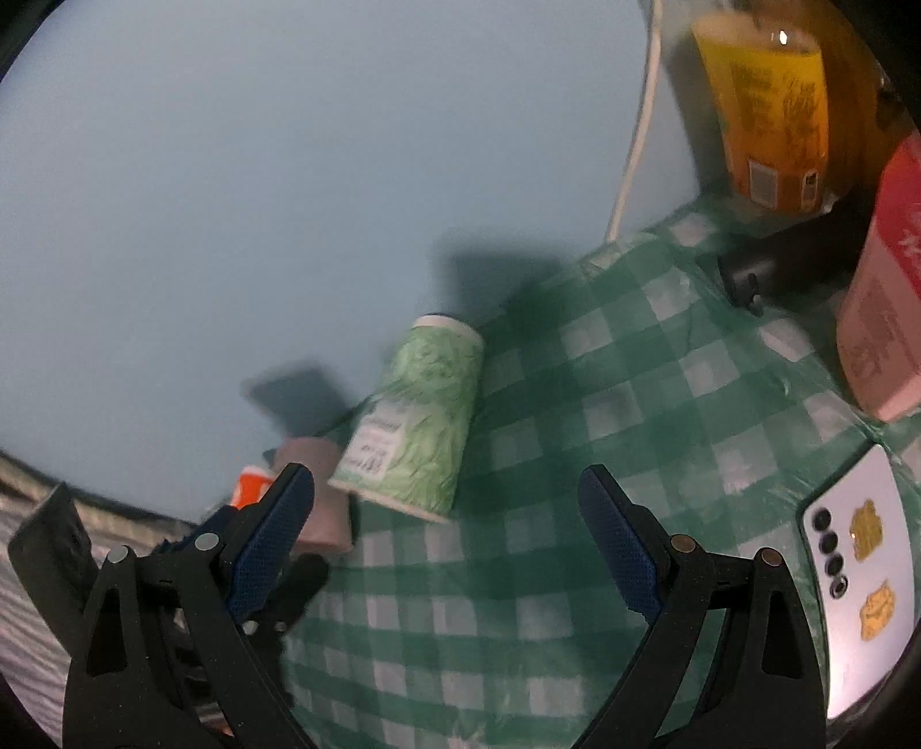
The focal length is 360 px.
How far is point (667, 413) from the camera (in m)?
0.182
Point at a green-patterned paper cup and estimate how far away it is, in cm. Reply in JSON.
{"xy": [401, 458], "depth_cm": 20.2}
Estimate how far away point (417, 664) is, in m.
0.205
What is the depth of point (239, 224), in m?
0.178
